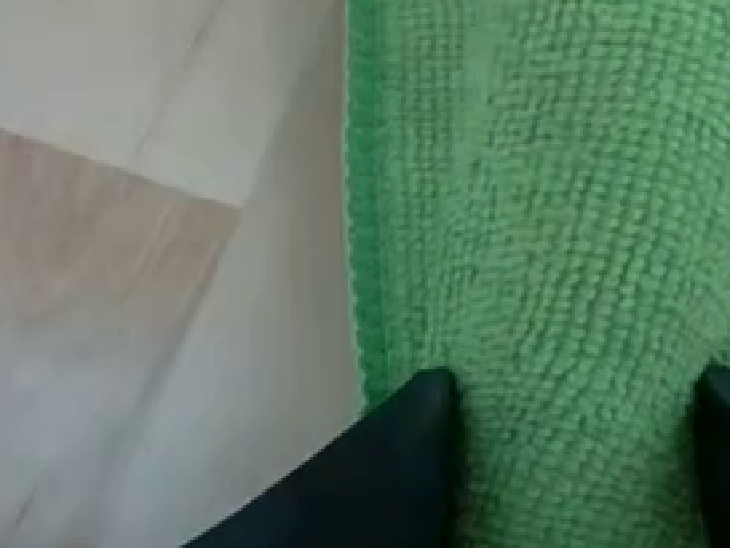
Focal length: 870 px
[INFO] real distance the spot at (76, 388) to the spot at (621, 423) (centimetres): 7
[INFO] camera depth of the spot at (621, 423) (centimetres): 9
[INFO] dist the spot at (73, 415) to the spot at (370, 519) (centimetres): 7
[INFO] farther from viewpoint the spot at (370, 519) vs the spot at (73, 415): spot at (73, 415)
[INFO] sensor-to-spot at (97, 249) distance (centimetres): 13
[INFO] more remote of the spot at (367, 487) and the spot at (233, 268): spot at (233, 268)
